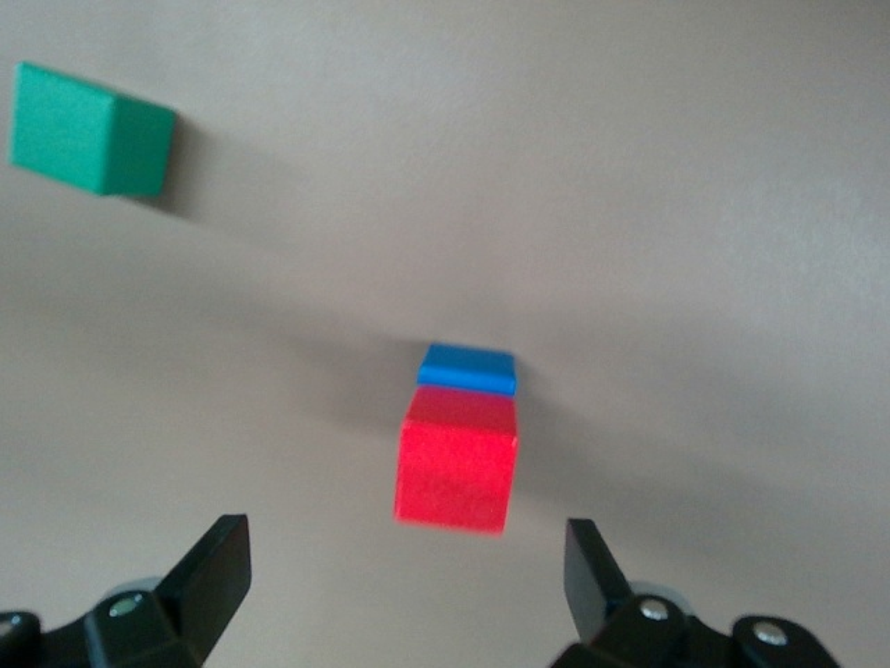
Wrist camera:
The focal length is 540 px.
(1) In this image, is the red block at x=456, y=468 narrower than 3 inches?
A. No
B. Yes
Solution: B. Yes
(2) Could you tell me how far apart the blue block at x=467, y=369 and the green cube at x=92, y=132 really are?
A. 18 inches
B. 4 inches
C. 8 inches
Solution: C. 8 inches
